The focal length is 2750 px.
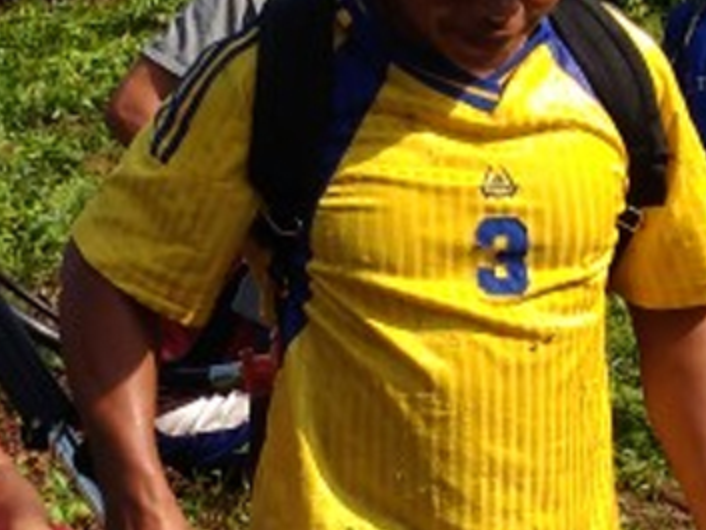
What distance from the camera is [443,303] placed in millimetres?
3317

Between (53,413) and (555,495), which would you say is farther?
(53,413)

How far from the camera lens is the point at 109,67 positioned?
38.8ft

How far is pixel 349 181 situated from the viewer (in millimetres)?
3306

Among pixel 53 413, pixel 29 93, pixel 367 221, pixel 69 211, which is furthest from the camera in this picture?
pixel 29 93

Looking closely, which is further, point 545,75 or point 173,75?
point 173,75

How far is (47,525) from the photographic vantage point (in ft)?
16.0

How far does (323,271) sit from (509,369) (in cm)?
26

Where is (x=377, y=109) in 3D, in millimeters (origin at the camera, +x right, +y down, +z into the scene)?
(29, -188, 3331)

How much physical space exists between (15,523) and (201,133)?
170 cm

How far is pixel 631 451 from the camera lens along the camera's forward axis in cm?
716

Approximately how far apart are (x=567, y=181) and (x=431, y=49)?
0.23m

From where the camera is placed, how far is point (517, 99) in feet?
11.0

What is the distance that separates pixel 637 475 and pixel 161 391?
152 centimetres

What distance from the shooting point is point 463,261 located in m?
3.33

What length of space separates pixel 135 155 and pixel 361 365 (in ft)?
1.27

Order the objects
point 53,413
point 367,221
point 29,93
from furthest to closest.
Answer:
point 29,93, point 53,413, point 367,221

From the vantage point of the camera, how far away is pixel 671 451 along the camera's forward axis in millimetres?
3724

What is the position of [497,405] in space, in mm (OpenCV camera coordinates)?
(177, 172, 3373)

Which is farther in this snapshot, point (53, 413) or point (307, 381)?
point (53, 413)

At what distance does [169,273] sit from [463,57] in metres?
0.45

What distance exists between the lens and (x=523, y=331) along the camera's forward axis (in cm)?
336

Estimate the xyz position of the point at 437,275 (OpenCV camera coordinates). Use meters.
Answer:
(0.10, 0.01, 3.32)
